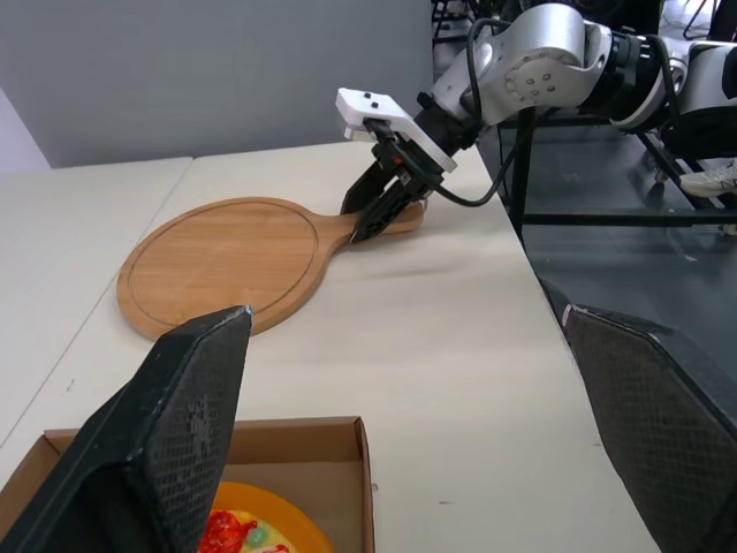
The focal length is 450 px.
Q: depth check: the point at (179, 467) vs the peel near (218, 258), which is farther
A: peel near (218, 258)
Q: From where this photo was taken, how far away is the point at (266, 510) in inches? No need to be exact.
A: 10
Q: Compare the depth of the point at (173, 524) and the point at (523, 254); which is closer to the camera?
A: point at (173, 524)
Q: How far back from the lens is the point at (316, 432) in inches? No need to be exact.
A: 10
